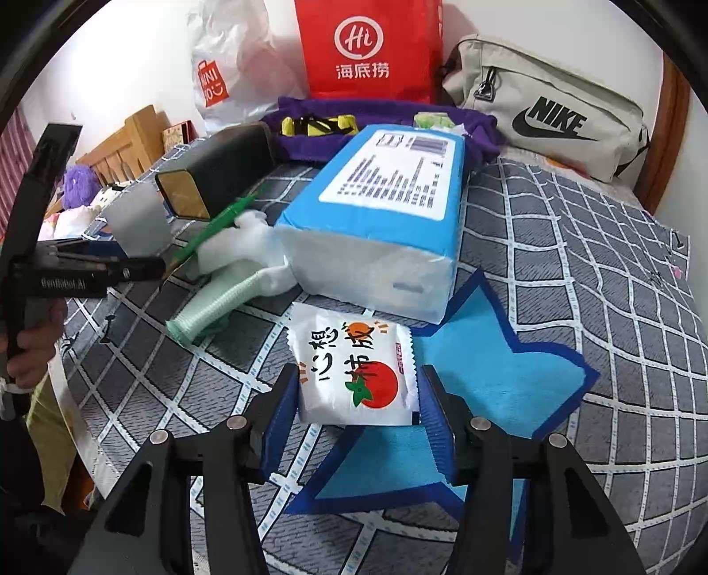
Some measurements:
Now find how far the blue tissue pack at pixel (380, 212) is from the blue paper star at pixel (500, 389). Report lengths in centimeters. From the blue paper star at pixel (500, 389) to the blue tissue pack at pixel (380, 212) it is 10.4 centimeters.
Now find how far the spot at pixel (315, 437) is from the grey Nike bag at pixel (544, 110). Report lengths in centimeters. From the grey Nike bag at pixel (544, 110) to the spot at pixel (315, 437) it is 46.0 centimeters.
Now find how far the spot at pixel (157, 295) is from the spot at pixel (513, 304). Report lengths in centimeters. From the spot at pixel (513, 304) to the spot at pixel (157, 295) it is 26.2 centimeters.
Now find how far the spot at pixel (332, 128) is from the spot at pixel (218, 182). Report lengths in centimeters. From the spot at pixel (218, 182) to the spot at pixel (332, 128) it is 16.4 centimeters.
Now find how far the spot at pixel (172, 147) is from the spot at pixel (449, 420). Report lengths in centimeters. From the spot at pixel (449, 420) to the spot at pixel (172, 147) it is 108.4 centimeters.
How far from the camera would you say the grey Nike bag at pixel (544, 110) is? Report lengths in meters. Along the camera's viewing axis, the grey Nike bag at pixel (544, 110) is 0.249 meters out.
